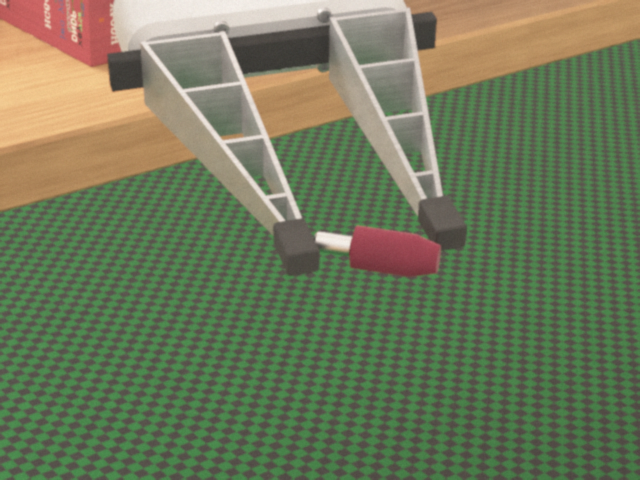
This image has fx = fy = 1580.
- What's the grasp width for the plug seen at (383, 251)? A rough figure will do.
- 11 mm
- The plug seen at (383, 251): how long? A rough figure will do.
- 34 mm
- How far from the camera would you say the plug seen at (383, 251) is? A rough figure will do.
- 418 mm
